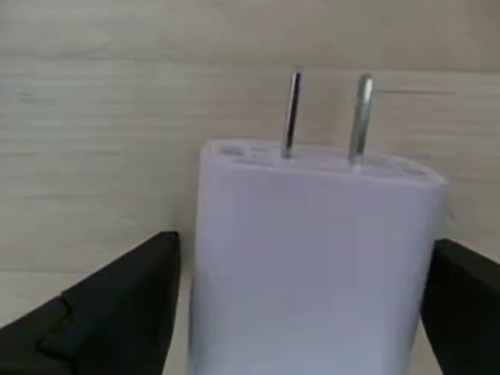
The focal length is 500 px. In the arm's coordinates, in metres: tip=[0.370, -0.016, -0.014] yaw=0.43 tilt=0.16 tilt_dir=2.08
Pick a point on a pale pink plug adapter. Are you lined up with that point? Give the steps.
Pale pink plug adapter: pixel (314, 272)
Where the gripper would land: (304, 252)
Gap right in the picture ≈ -0.001 m
Gap up in the picture ≈ 0.006 m, after correcting for the viewing angle (in raw pixels, the point is below the landing spot)
Picture right, in the arm's axes = (cos(yaw), sin(yaw)) = (cos(0.43), sin(0.43)) = (0.909, 0.417)
Picture up, in the arm's axes = (-sin(yaw), cos(yaw)) = (-0.417, 0.909)
Move = gap right × picture right + gap up × picture up = -0.001 × (0.909, 0.417) + 0.006 × (-0.417, 0.909) = (-0.003, 0.005) m
New position = tip + move = (0.370, -0.016) + (-0.003, 0.005) = (0.367, -0.011) m
Length of the move = √((-0.003)² + 0.005²) = 0.006 m
Lined up (within 0.02 m)? 0.006 < 0.02, so yes
